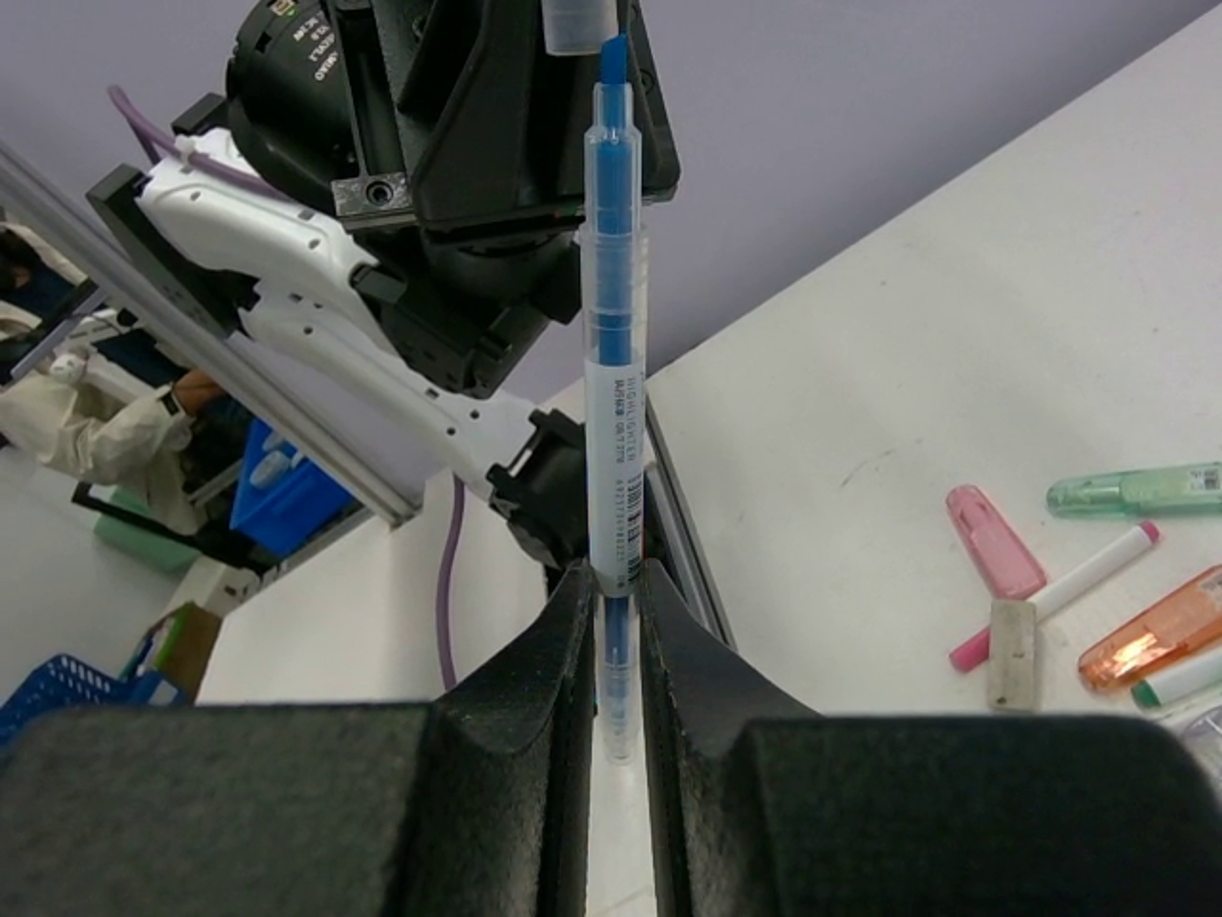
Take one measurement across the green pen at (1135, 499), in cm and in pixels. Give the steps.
True size ~ 2.5 cm
Edge pixels: (1132, 470), (1137, 518)
Apparent size = sqrt((1137 - 1132)**2 + (518 - 470)**2) = 48 px
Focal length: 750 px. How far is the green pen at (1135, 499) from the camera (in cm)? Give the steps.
Depth = focal length * true size / apparent size = 750 * 2.5 / 48 = 39.1 cm
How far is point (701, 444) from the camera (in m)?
0.641
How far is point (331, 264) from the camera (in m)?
0.342
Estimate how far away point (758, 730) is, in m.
0.034
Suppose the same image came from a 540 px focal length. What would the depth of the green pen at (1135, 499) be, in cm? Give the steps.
Depth = focal length * true size / apparent size = 540 * 2.5 / 48 = 28.1 cm
